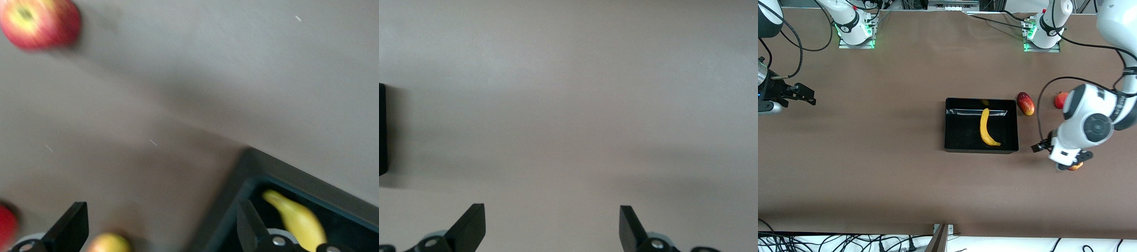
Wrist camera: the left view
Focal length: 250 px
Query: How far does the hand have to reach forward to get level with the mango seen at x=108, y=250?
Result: around 15.2 cm
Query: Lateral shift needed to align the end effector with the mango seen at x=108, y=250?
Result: left by 8.4 cm
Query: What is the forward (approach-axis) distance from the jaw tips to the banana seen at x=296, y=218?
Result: around 12.9 cm
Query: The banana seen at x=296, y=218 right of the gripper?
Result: yes
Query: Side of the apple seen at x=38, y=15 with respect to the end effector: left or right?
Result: left
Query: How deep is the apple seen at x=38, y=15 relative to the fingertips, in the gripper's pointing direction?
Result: around 9.5 cm
